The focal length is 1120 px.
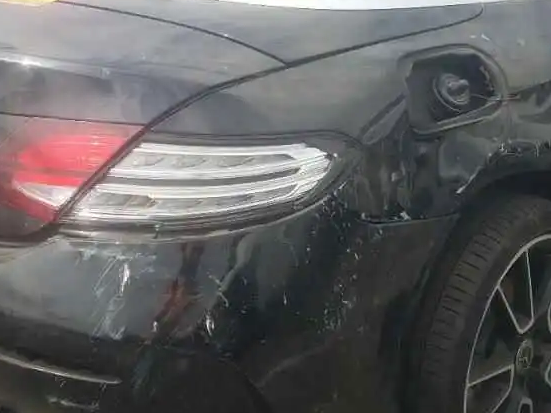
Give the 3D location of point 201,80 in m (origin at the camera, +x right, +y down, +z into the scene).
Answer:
(-0.13, -0.22, 1.98)

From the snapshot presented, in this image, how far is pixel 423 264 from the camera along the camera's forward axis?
7.07 feet

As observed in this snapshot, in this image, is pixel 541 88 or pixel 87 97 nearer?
pixel 87 97

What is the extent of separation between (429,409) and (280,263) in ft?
1.77

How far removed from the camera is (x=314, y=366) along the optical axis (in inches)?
78.4

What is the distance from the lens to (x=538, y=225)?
7.93ft

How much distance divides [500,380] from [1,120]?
3.97 feet

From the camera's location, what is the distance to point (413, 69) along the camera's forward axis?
220 cm

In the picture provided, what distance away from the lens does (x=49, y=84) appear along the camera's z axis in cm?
201

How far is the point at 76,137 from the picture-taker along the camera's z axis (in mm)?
1959

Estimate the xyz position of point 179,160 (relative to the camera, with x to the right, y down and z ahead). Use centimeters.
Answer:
(-16, -8, 192)

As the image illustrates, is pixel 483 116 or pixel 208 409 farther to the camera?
pixel 483 116

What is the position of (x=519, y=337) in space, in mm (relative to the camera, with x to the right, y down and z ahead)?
(542, 290, 2503)

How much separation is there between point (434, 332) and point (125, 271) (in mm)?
680

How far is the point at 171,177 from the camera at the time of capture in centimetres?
191

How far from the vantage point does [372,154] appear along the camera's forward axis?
2.04 meters

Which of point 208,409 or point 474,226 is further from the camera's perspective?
point 474,226

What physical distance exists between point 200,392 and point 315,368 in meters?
0.22

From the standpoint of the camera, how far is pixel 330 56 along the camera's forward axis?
213 centimetres

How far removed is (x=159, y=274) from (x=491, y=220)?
0.81m

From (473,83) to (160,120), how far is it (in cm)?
73
